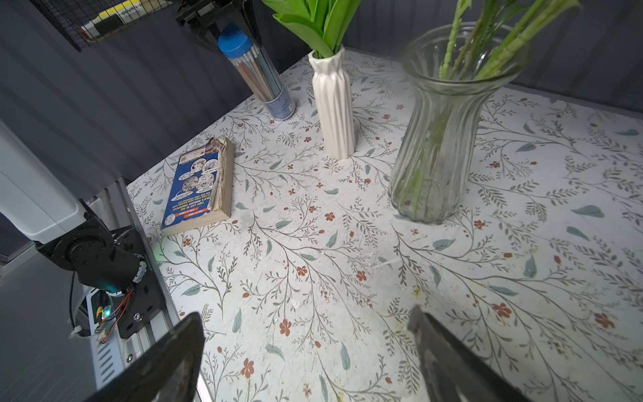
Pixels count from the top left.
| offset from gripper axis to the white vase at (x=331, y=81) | 3 centimetres to the right; 8 centimetres up |
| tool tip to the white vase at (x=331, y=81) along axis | 30 centimetres |
